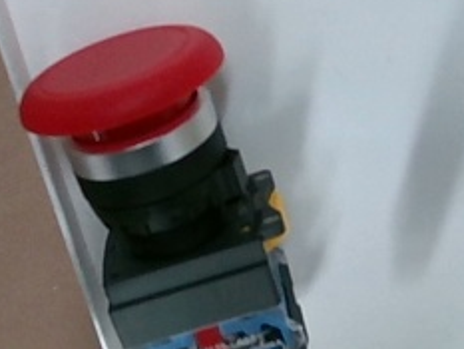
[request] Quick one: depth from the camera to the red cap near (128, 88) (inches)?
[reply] ~5.6 inches.
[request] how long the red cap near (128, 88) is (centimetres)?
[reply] ~4.1 centimetres.
